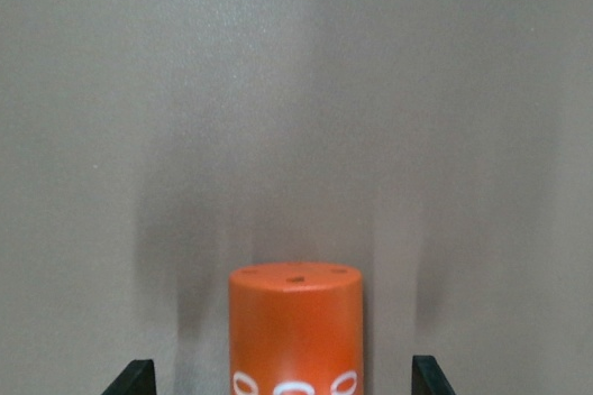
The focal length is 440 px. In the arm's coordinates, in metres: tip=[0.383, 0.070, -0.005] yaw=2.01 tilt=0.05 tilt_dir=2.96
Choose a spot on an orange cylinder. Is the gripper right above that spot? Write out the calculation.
Orange cylinder: pixel (297, 367)
Spot straight below the gripper: (286, 367)
Gap right in the image ≈ 0.005 m
Gap up in the image ≈ 0.014 m
Image right, in the arm's axes = (cos(yaw), sin(yaw)) = (cos(2.01), sin(2.01)) = (-0.425, 0.905)
Image up, in the arm's axes = (-sin(yaw), cos(yaw)) = (-0.905, -0.425)
Move = gap right · image right + gap up · image up = 0.005 · (-0.425, 0.905) + 0.014 · (-0.905, -0.425) = (-0.015, -0.001) m
Goal = tip + move = (0.383, 0.070) + (-0.015, -0.001) = (0.368, 0.069) m
Distance to move = √((-0.015)² + (-0.001)²) = 0.015 m
Lined up (within 0.02 m)? 0.015 < 0.02, so yes
